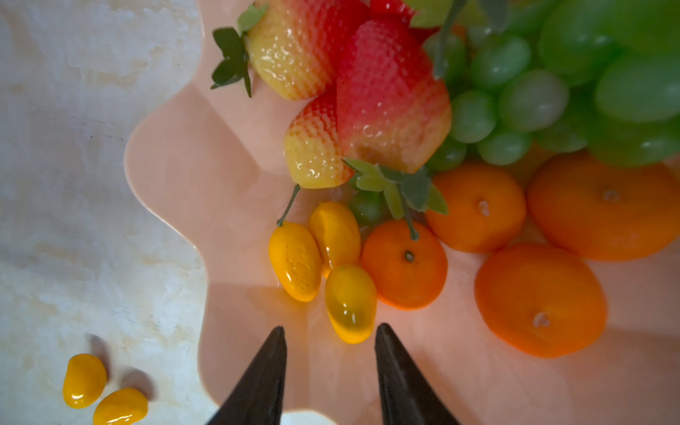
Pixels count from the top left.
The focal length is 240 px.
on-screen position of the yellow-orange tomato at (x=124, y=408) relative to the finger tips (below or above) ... Below
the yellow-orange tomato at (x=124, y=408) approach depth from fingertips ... 3 cm
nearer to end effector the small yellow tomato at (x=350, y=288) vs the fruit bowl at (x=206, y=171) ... The small yellow tomato
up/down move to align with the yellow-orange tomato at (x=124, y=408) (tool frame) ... Down by 12 cm
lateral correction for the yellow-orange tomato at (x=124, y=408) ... Left by 16 cm
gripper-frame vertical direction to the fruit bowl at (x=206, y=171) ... Up
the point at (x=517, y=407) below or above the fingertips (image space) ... Below
